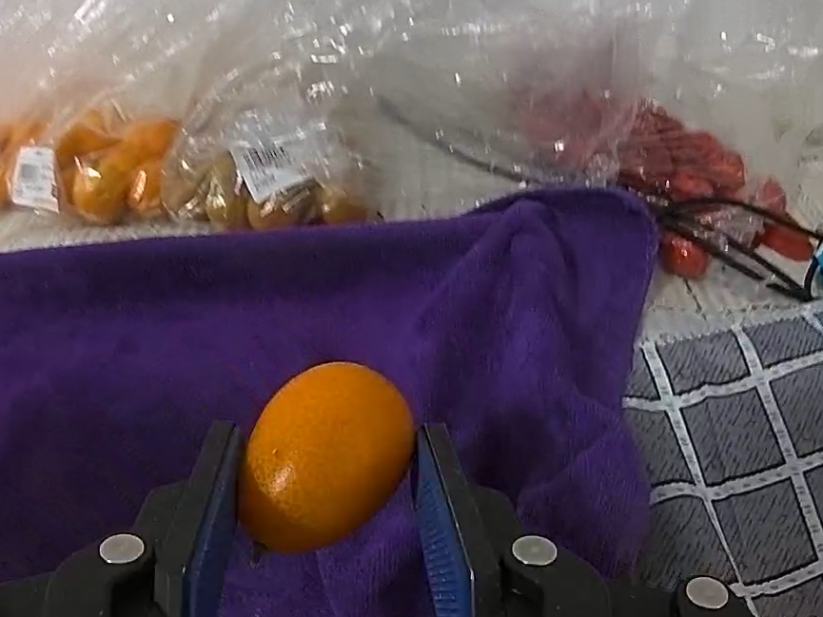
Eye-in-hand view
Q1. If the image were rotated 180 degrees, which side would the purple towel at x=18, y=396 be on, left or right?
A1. right

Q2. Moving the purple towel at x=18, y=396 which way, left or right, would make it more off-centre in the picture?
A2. left

